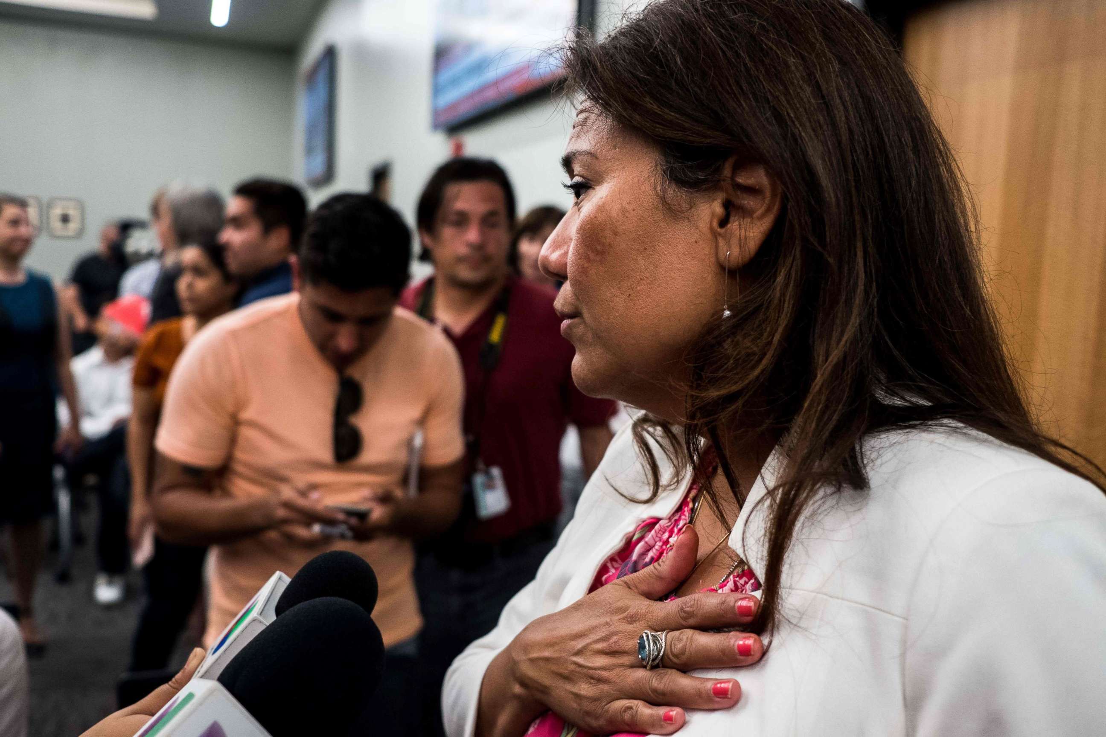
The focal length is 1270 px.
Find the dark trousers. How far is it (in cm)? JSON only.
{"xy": [107, 494], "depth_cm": 423.9}
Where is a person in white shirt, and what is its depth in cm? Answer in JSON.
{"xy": [109, 434], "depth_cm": 448.6}
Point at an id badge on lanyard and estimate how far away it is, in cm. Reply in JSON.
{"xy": [489, 360], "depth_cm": 271.3}
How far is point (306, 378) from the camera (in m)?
2.258
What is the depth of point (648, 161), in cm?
148.6
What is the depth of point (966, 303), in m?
1.465
